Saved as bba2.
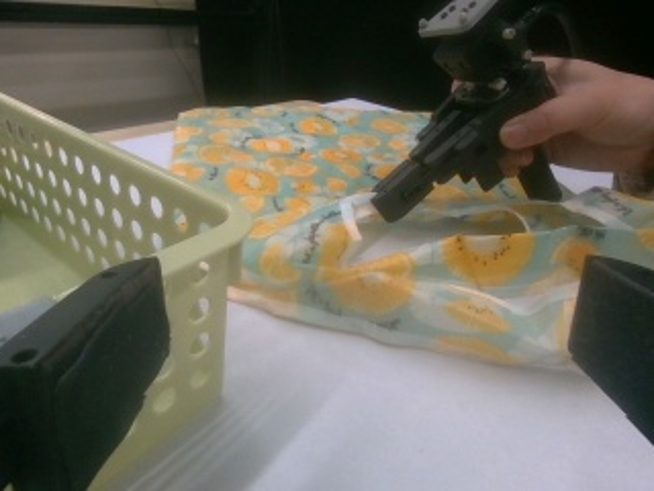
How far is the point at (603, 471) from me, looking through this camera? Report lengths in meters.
That's 0.172 meters.
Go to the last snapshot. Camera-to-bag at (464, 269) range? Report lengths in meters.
The camera is 0.219 meters from the bag at (464, 269).
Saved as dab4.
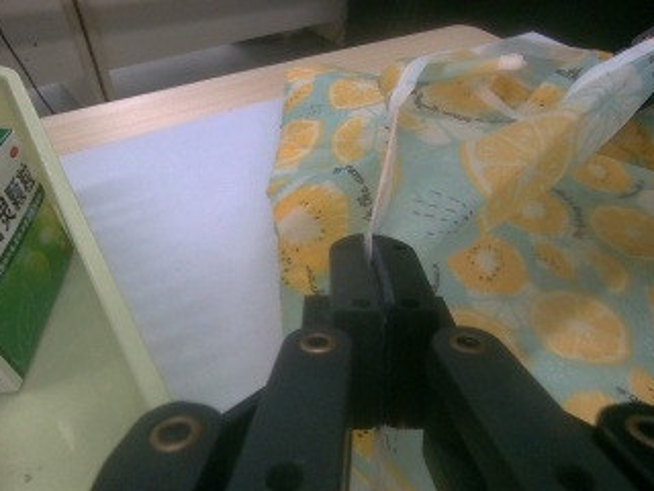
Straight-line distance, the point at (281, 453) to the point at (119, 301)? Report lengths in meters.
Looks like 0.091 meters.
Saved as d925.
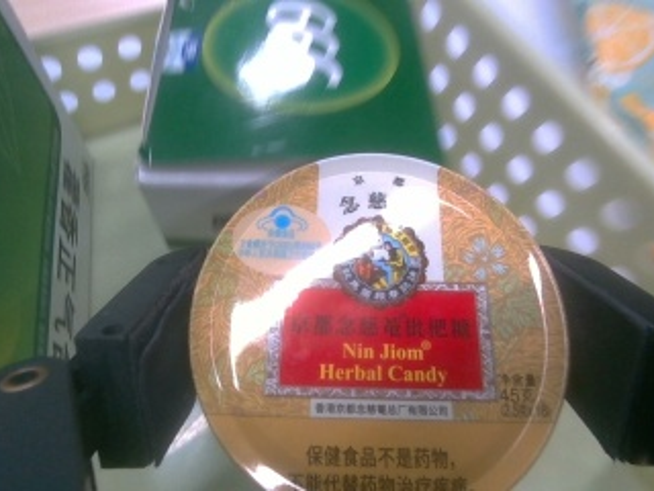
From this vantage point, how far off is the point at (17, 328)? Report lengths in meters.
0.103 meters.
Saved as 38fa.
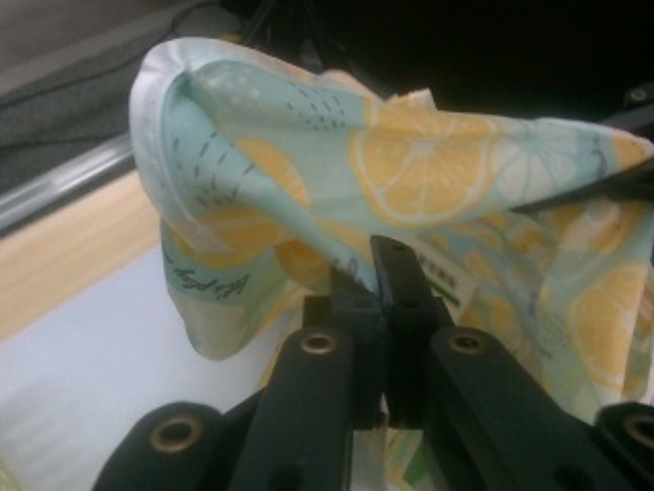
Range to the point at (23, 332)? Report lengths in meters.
It's 0.350 meters away.
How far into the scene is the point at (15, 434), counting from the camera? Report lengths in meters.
I'd say 0.314 meters.
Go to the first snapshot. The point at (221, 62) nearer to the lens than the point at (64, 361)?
Nope
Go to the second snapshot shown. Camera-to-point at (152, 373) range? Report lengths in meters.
That's 0.110 meters.
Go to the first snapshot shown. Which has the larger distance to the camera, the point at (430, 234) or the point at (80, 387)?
The point at (430, 234) is further away.
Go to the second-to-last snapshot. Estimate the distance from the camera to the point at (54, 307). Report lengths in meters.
Around 0.122 meters.
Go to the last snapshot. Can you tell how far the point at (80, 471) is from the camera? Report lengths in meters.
It's 0.310 meters away.
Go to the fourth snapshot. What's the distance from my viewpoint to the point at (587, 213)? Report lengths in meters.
About 0.191 meters.
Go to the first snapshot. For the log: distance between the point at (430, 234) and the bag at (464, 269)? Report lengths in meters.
Around 0.098 meters, point to point.
